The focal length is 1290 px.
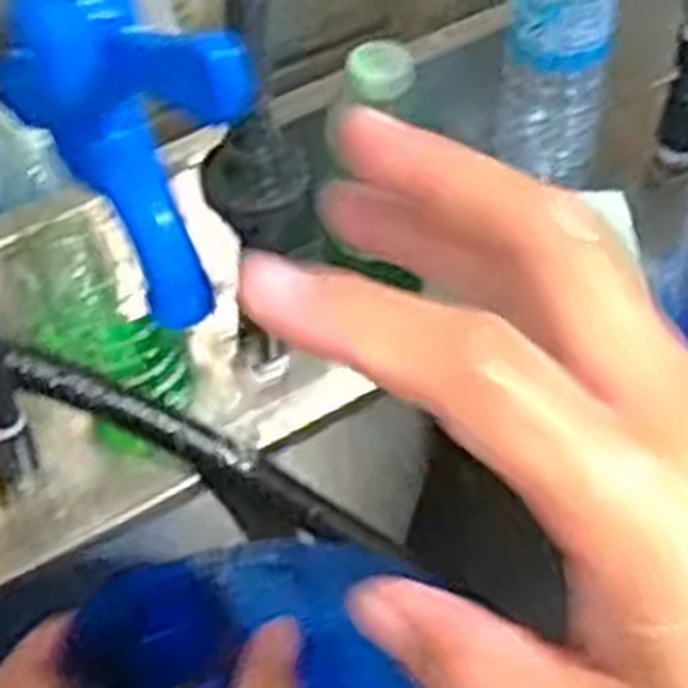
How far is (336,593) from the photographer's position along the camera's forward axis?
41.0 centimetres

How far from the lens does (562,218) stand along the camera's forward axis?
0.801ft

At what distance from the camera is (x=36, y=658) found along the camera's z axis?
402 millimetres

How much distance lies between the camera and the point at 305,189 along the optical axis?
2.051 feet

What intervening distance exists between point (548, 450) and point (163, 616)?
0.214 m

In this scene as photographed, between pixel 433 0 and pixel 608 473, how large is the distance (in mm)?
696

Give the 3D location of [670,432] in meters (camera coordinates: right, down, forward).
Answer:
(0.056, 0.015, 0.225)

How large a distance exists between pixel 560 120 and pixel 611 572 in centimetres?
58.9

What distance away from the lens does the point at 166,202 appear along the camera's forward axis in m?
0.307

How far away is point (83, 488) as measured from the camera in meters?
0.687

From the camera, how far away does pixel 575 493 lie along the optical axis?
21.8cm

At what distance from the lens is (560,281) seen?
243mm

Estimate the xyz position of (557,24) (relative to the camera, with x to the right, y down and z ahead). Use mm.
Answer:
(119, -179, 732)

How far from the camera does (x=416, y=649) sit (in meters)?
0.242

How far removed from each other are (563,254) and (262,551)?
196 millimetres

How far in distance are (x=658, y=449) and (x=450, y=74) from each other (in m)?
0.642

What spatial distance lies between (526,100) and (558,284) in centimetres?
54.2

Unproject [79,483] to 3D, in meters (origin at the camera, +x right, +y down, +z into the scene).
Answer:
(-0.142, 0.075, 0.686)
